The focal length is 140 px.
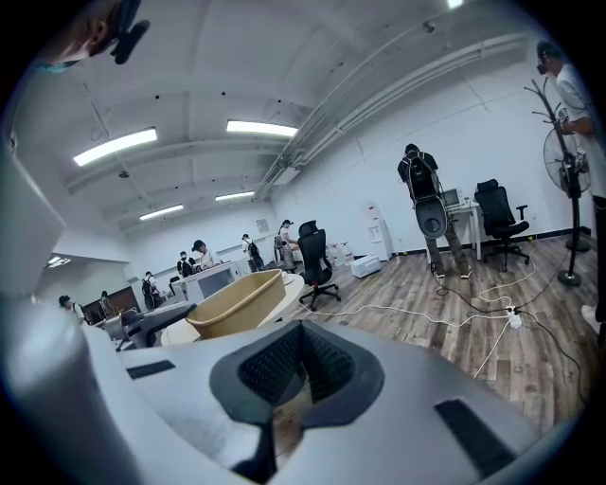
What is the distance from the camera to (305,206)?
423.0cm

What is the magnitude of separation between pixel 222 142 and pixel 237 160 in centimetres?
86.2

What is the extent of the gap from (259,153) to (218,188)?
1737mm

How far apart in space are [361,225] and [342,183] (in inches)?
42.55

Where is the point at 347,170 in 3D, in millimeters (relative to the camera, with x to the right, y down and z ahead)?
(993, -1727, 2888)

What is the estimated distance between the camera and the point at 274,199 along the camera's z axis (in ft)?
18.03

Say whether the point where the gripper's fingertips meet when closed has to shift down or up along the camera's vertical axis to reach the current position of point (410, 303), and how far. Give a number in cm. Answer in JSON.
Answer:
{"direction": "down", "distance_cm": 50.2}

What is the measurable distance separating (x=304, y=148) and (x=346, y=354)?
157.44 inches

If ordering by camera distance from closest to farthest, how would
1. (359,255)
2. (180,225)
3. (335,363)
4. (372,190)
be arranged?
(335,363)
(372,190)
(359,255)
(180,225)

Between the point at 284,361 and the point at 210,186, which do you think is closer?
the point at 284,361

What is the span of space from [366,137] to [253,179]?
3542 millimetres

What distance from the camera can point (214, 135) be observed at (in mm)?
2122

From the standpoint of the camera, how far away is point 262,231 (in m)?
5.28

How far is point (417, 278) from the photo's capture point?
1539 millimetres

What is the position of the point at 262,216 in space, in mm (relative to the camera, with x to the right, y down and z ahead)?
(-1583, -1212, 5403)

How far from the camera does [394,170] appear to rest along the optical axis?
217.7cm

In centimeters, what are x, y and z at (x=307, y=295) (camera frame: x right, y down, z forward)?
(5.8, 71.1, 208.1)

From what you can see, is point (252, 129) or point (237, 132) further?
point (237, 132)

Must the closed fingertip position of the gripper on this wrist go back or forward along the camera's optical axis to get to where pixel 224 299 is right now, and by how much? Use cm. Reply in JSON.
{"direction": "forward", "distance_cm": 12.8}

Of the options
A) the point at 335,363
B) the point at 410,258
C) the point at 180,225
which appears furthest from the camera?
the point at 180,225

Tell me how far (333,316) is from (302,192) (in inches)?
142.85

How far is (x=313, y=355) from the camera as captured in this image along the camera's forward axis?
0.278 feet

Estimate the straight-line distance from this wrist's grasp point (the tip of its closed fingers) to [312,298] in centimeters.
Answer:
192.3

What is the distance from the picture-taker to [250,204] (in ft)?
17.13

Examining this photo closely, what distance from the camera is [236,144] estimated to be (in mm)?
2628

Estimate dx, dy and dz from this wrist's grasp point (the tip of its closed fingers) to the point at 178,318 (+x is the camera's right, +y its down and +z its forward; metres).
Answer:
(-0.174, 0.050, 0.049)

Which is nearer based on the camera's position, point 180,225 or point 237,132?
point 237,132
